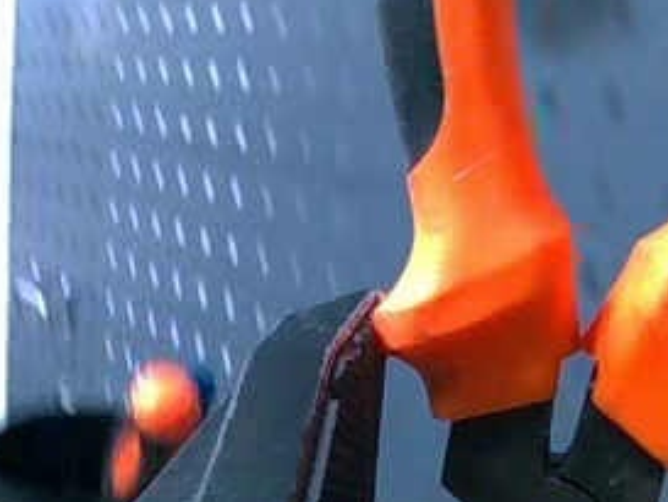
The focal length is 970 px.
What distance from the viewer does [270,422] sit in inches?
3.02

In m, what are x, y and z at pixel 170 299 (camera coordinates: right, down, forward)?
(-0.076, 0.023, 0.473)

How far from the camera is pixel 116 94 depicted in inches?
19.87

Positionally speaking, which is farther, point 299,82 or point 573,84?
point 299,82

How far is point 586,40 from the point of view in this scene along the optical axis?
260mm

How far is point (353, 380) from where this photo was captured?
0.291 feet

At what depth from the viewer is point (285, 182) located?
0.390m

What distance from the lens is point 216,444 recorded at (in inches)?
3.03

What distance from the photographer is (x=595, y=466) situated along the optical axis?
0.308 feet

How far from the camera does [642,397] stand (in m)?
0.089

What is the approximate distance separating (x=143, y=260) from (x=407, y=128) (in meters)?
0.416

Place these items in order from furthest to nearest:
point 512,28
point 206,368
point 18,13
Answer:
point 18,13, point 206,368, point 512,28

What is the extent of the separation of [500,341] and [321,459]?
0.080 ft

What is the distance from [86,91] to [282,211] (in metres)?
0.192

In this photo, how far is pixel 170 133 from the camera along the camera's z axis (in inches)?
18.19

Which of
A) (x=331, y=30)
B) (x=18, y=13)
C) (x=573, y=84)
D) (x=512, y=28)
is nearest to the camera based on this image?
(x=512, y=28)

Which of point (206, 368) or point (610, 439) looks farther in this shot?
point (206, 368)

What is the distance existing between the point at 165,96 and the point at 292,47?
0.344ft

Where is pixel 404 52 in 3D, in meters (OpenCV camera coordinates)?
(0.007, -0.018, 0.088)

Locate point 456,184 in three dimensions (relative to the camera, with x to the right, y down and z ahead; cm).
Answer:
(1.1, -0.6, 8.9)

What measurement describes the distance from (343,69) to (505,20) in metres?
0.273

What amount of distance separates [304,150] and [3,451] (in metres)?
0.158
